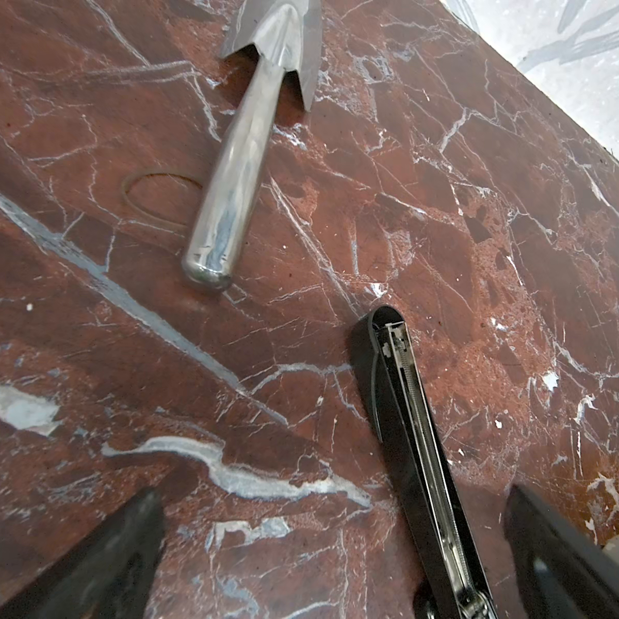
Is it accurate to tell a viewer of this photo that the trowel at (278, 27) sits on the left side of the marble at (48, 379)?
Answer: no
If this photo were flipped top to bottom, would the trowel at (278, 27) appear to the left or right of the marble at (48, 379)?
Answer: right
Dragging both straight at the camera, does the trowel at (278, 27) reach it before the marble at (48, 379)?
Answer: no
